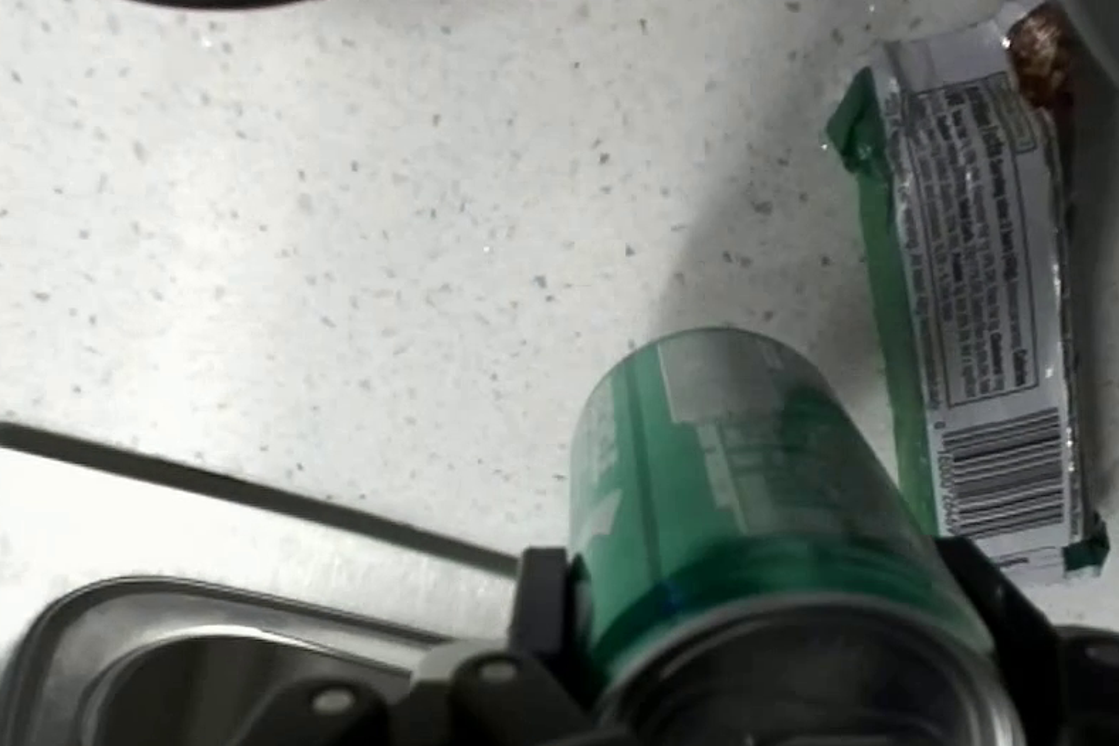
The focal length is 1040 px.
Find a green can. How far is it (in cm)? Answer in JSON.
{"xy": [782, 633], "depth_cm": 12.5}
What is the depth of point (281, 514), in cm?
27.2
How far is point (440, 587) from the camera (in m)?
0.283
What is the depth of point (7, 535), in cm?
27.5
